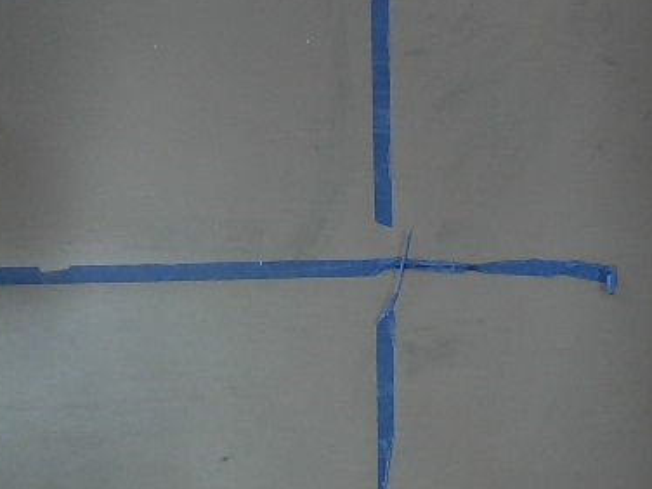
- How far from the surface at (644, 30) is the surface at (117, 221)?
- 31.1cm
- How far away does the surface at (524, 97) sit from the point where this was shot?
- 44.5cm
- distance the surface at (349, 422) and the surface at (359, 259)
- 9.5cm
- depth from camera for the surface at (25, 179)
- 44.9cm
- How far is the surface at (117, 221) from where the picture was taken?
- 45.2cm
